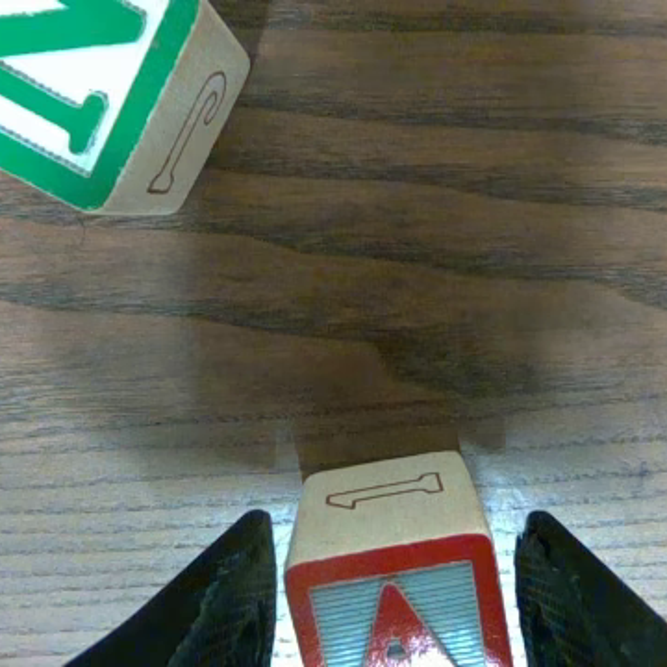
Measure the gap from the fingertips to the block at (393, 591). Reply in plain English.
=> Straight-line range from the fingertips to the block at (393, 591): 0.013 m.
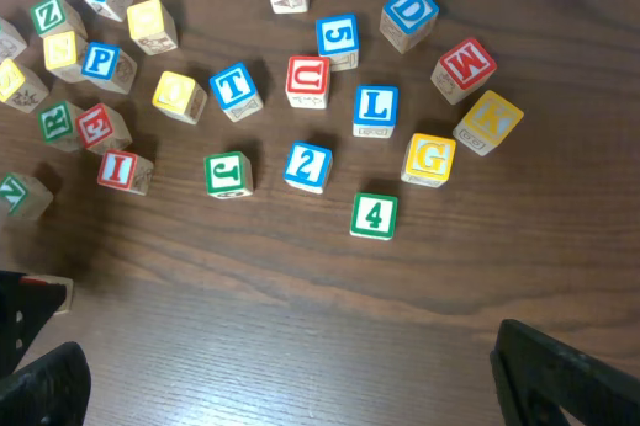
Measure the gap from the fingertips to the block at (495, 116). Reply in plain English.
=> Straight-line range from the fingertips to the block at (495, 116): 0.261 m.
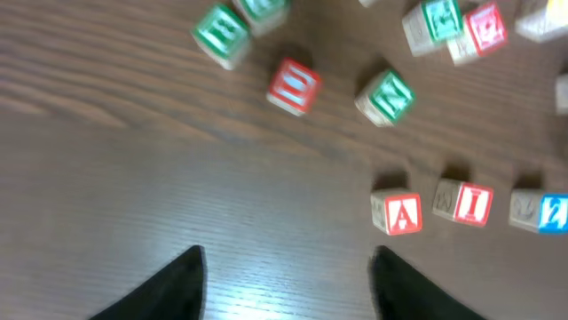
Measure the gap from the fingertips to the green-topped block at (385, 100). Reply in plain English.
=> Straight-line range from the fingertips to the green-topped block at (385, 100): 0.168 m.
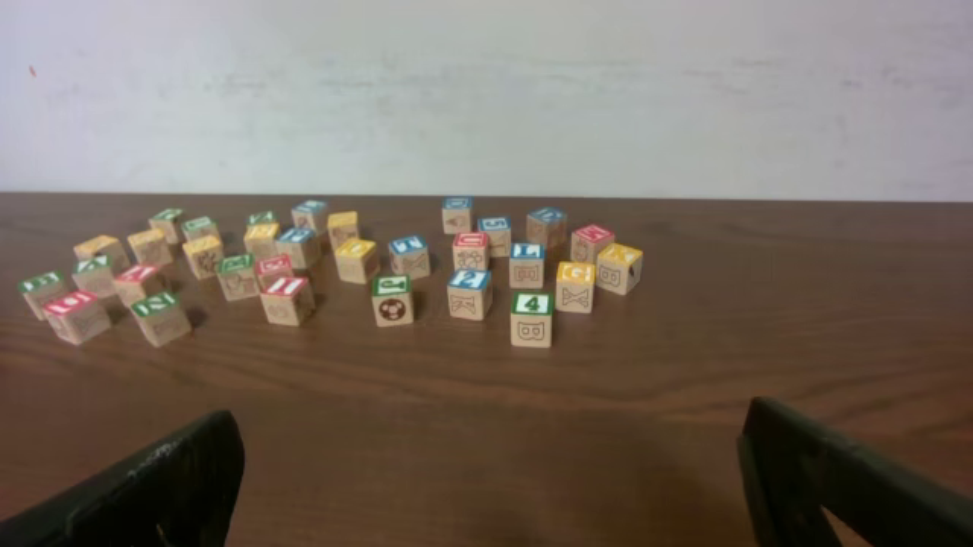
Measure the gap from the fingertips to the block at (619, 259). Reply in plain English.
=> Straight-line range from the fingertips to the block at (619, 259): 0.348 m.
